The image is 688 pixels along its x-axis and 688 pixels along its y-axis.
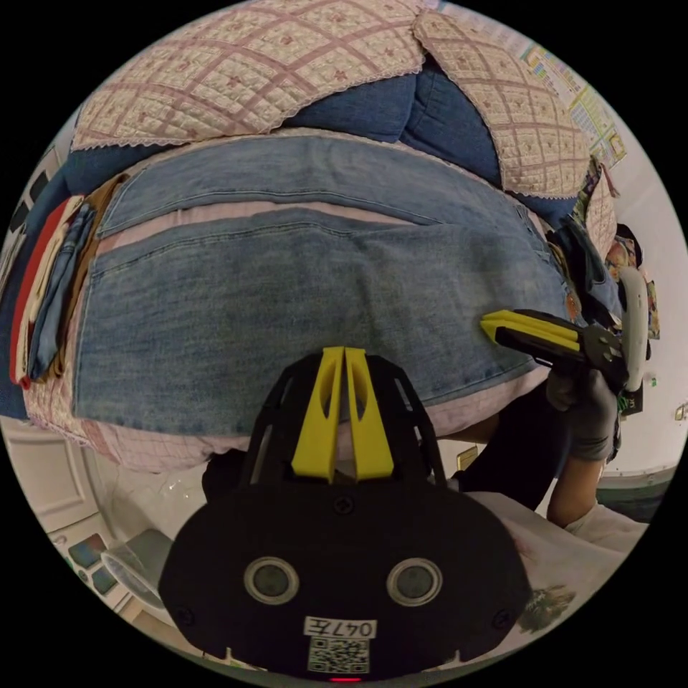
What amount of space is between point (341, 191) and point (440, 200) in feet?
0.856

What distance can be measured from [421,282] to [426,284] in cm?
1.1

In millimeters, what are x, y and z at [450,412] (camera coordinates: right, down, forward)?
(166, 99, 287)

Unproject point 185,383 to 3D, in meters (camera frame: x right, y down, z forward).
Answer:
(-0.185, 0.039, 0.186)

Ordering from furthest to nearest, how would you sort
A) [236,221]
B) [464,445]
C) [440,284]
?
[464,445]
[440,284]
[236,221]

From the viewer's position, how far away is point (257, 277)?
0.752 feet

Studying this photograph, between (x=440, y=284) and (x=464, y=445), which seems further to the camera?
(x=464, y=445)

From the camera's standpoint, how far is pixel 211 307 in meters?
0.208

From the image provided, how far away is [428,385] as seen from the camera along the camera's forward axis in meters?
0.255

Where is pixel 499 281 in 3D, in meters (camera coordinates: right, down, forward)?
(0.308, -0.137, 0.321)

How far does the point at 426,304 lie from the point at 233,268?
27.3 centimetres

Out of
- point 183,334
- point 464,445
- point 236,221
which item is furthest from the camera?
point 464,445

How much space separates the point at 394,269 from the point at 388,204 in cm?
17.1

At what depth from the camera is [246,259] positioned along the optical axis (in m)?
0.230

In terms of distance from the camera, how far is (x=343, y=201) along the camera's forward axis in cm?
30.1

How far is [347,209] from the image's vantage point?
30.5 cm

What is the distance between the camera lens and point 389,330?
0.256 m

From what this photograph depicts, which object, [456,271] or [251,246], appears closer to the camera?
[251,246]

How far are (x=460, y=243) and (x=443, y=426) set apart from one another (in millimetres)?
323

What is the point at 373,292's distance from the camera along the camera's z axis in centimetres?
26.2

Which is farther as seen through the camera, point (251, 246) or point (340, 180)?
point (340, 180)

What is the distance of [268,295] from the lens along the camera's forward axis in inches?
9.01

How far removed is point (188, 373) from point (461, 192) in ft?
2.441
